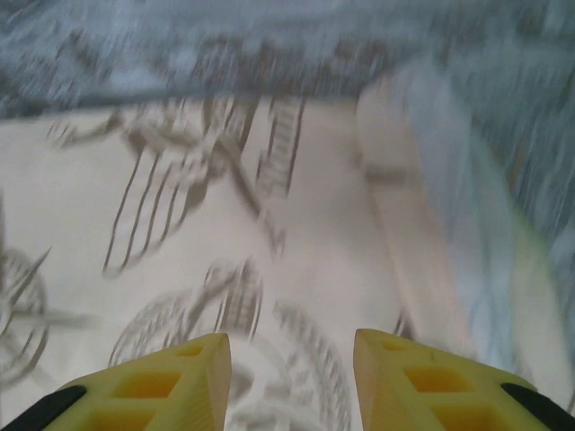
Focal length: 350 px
<question>Using depth, how far is the surface at <525, 178> from the surface at <54, 109>?</question>
<answer>0.250 m</answer>
<question>depth of the surface at <442, 71></question>
<answer>0.148 m</answer>
<question>Distance between the surface at <1, 272> and the surface at <296, 92> please</question>
<answer>0.184 m</answer>
<question>Am I right that the surface at <345, 164> is closer to the camera than the surface at <73, 76>, or not?</question>
<answer>Yes</answer>
